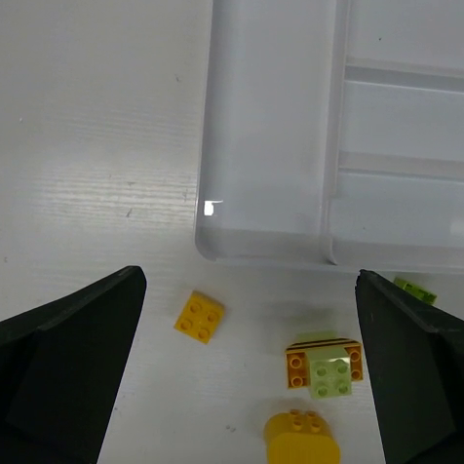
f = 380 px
Q1. In comparison with the yellow square lego at 201,315, is the green brick at 329,362 positioned left or right in the photo?
A1. right

Q2. Advancing 1 centimeter: do the gripper fingertips pass the green brick at 329,362? Write 1 for yes and 0 for no.
A2. 0

